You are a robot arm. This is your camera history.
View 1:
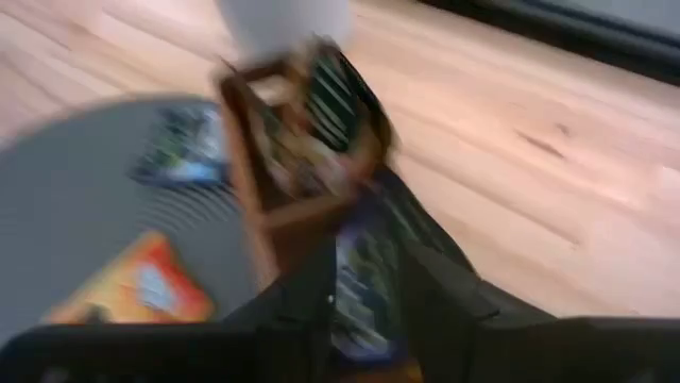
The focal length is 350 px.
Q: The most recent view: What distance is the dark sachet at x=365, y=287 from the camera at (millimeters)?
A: 128 mm
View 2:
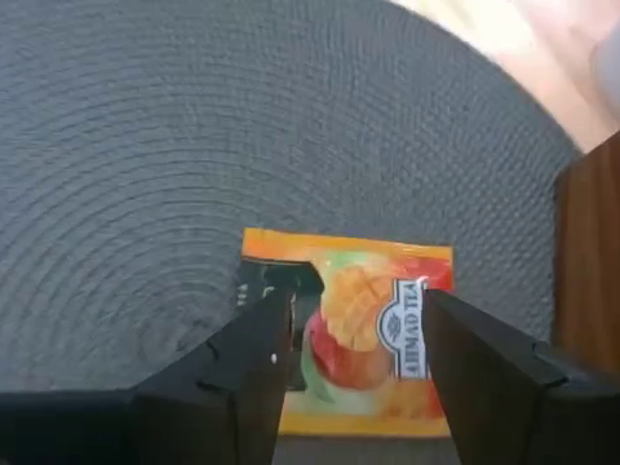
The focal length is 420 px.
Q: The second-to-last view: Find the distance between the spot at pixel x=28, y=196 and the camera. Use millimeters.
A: 239 mm
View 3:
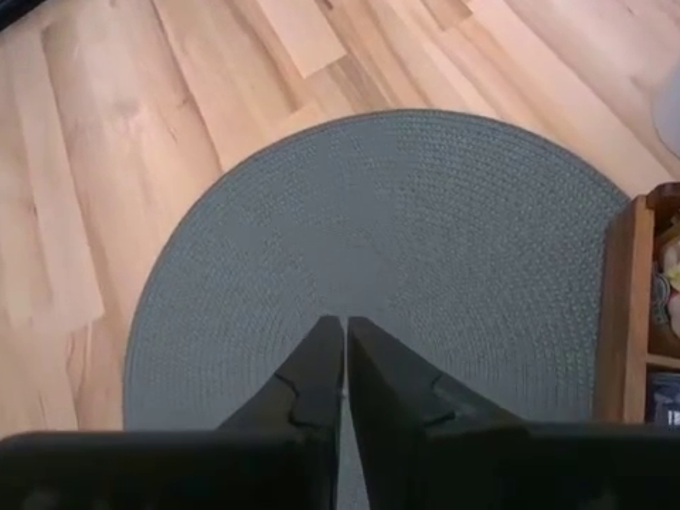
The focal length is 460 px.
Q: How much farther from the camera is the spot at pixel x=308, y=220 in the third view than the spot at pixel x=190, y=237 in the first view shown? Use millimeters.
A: 127 mm
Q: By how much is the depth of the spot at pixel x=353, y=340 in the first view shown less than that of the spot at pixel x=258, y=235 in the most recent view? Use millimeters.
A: 218 mm
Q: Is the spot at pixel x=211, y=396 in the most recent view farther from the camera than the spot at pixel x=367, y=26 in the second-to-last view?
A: yes
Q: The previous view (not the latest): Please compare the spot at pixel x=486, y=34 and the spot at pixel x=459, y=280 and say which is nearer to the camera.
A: the spot at pixel x=459, y=280
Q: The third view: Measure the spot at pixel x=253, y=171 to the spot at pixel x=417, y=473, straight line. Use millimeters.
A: 326 mm
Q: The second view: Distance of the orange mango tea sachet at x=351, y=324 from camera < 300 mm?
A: yes
